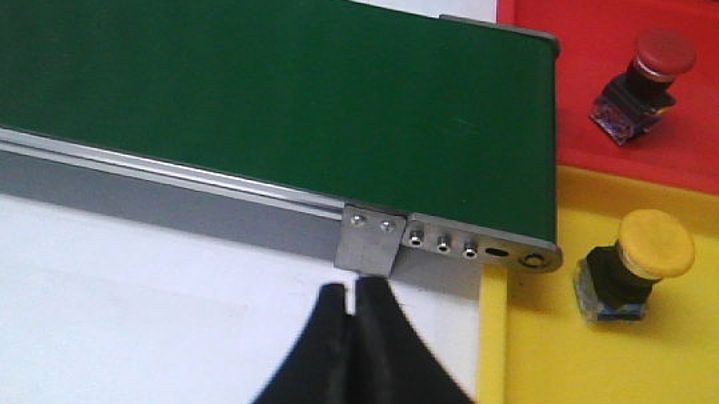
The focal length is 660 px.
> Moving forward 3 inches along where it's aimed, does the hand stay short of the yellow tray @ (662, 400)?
yes
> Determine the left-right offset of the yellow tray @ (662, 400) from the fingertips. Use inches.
right 6.5 inches
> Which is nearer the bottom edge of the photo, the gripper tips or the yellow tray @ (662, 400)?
the yellow tray @ (662, 400)
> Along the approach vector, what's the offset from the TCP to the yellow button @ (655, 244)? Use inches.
7.7 inches
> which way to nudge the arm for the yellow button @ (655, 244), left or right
right
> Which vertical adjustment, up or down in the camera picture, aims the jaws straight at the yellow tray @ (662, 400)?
down
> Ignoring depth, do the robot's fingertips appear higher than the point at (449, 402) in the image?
yes
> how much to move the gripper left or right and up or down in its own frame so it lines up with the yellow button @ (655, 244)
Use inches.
right 5.8 inches and down 3.5 inches
